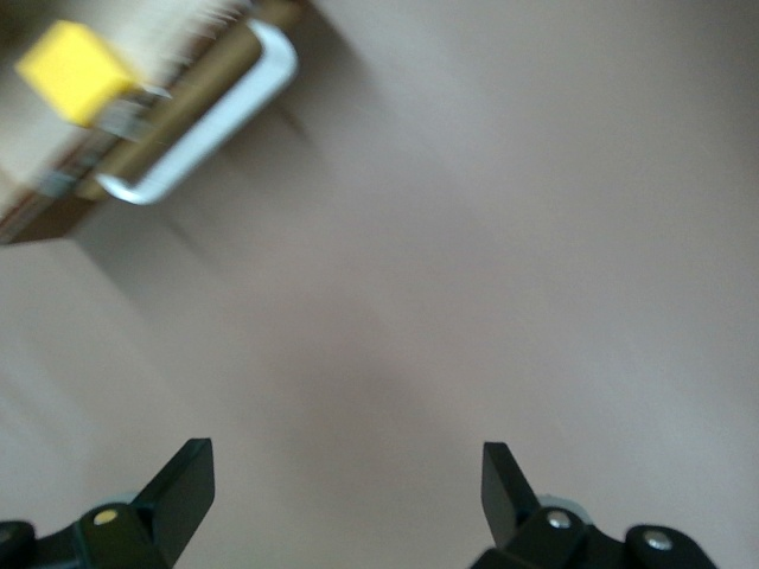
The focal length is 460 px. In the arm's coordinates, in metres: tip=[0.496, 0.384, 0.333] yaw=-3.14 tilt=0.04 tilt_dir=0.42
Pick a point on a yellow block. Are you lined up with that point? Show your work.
Yellow block: pixel (72, 68)
Where the gripper would land: (380, 300)
Gap right in the image ≈ -0.202 m
Gap up in the image ≈ 0.188 m
Image right, in the arm's axes = (cos(yaw), sin(yaw)) = (cos(-3.14), sin(-3.14)) = (-1.000, -0.002)
Image up, in the arm's axes = (-sin(yaw), cos(yaw)) = (0.002, -1.000)
Move = gap right · image right + gap up · image up = -0.202 · (-1.000, -0.002) + 0.188 · (0.002, -1.000) = (0.202, -0.188) m
Target = tip + move = (0.496, 0.384) + (0.202, -0.188) = (0.698, 0.196) m
Length of the move = √(0.202² + (-0.188)²) = 0.276 m
Lined up (within 0.02 m)? 0.276 ≥ 0.02, so no
